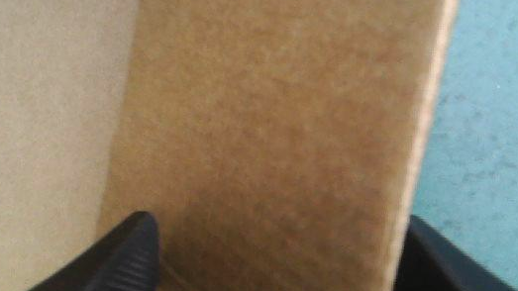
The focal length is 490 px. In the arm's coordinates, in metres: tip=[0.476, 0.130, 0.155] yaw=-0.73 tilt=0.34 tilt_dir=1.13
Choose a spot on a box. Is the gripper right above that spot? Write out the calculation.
Box: at (223, 70)
Where the gripper would land: (274, 247)
Gap right in the picture ≈ -0.014 m
Gap up in the picture ≈ 0.044 m
Picture right, in the arm's axes = (cos(yaw), sin(yaw)) = (cos(-0.73), sin(-0.73)) = (0.745, -0.667)
Picture up, in the arm's axes = (-sin(yaw), cos(yaw)) = (0.667, 0.745)
Move = gap right × picture right + gap up × picture up = -0.014 × (0.745, -0.667) + 0.044 × (0.667, 0.745) = (0.019, 0.042) m
New position = tip + move = (0.476, 0.130) + (0.019, 0.042) = (0.495, 0.172) m
Length of the move = √(0.019² + 0.042²) = 0.046 m
Lined up (within 0.02 m)? 0.046 ≥ 0.02, so no
